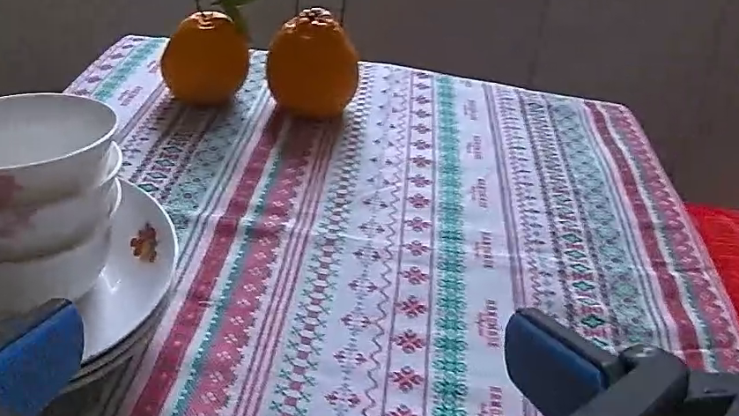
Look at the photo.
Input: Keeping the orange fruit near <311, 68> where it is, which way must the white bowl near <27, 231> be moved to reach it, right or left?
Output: right
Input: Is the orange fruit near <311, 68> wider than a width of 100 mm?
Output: no
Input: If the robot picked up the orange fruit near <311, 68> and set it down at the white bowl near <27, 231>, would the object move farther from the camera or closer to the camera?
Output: closer
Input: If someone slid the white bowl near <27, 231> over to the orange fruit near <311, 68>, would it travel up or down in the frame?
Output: up
